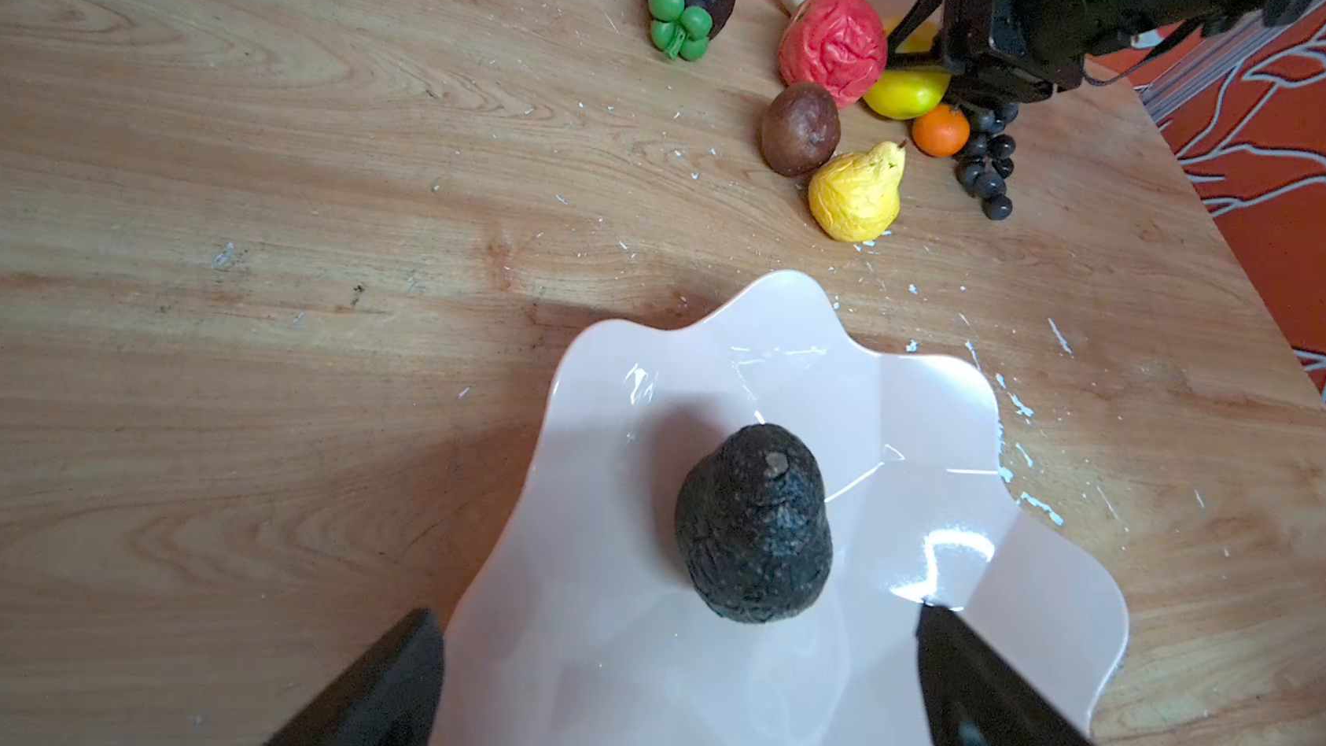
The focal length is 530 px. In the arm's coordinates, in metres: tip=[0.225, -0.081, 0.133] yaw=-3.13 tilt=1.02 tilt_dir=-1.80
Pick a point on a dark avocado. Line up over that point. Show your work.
Dark avocado: pixel (756, 523)
Where the gripper would land: (565, 642)
Offset right in the image ≈ 0.048 m
Offset up in the image ≈ 0.030 m
Image right, in the arm's axes = (cos(yaw), sin(yaw)) = (cos(-3.13), sin(-3.13)) = (-1.000, -0.012)
Image up, in the arm's axes = (-sin(yaw), cos(yaw)) = (0.012, -1.000)
Move = offset right · image right + offset up · image up = 0.048 · (-1.000, -0.012) + 0.030 · (0.012, -1.000) = (-0.048, -0.031) m
Goal = tip + move = (0.225, -0.081) + (-0.048, -0.031) = (0.177, -0.112) m
Length of the move = √((-0.048)² + (-0.031)²) = 0.057 m
Lined up already (within 0.02 m)? 0.057 ≥ 0.02, so no
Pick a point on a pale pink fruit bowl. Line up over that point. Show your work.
Pale pink fruit bowl: pixel (1055, 614)
Where the gripper would land: (565, 642)
Offset right in the image ≈ 0.199 m
Offset up in the image ≈ 0.008 m
Image right, in the arm's axes = (cos(yaw), sin(yaw)) = (cos(-3.13), sin(-3.13)) = (-1.000, -0.012)
Image up, in the arm's axes = (-sin(yaw), cos(yaw)) = (0.012, -1.000)
Move = offset right · image right + offset up · image up = 0.199 · (-1.000, -0.012) + 0.008 · (0.012, -1.000) = (-0.199, -0.010) m
Goal = tip + move = (0.225, -0.081) + (-0.199, -0.010) = (0.026, -0.091) m
Length of the move = √((-0.199)² + (-0.010)²) = 0.199 m
Lined up already (within 0.02 m)? 0.199 ≥ 0.02, so no
